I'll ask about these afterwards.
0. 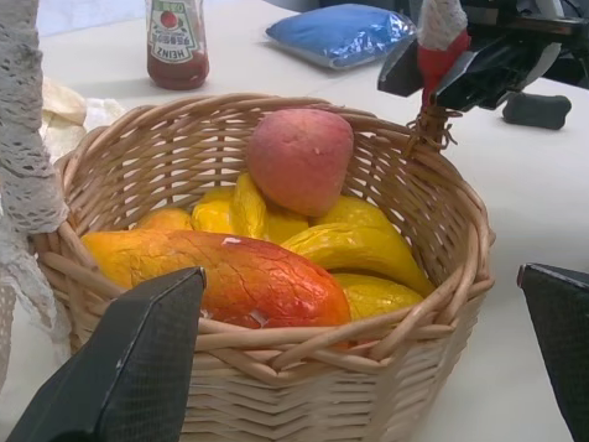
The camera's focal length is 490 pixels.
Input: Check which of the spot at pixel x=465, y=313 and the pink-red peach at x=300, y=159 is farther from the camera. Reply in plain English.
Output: The pink-red peach at x=300, y=159, it's more distant.
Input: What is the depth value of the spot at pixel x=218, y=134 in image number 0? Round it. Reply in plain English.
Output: About 29 cm from the camera.
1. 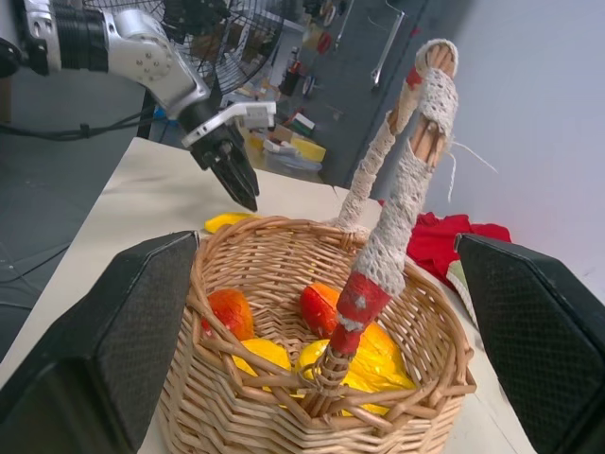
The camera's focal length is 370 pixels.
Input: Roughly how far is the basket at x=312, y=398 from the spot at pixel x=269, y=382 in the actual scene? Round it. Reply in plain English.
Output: Best guess: 2 cm.
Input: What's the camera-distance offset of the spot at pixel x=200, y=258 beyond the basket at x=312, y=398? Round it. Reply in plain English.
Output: That's about 8 cm.
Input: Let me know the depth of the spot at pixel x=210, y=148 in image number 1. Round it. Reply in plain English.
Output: 41 cm.
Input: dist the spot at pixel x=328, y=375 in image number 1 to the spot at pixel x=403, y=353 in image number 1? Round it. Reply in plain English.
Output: ~18 cm
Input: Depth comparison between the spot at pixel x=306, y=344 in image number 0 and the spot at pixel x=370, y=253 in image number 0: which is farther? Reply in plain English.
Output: I think the spot at pixel x=370, y=253 in image number 0.
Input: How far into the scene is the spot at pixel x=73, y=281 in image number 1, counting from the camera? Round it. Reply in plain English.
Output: About 31 cm.
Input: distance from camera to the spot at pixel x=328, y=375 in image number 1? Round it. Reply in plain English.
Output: Maybe 14 cm.
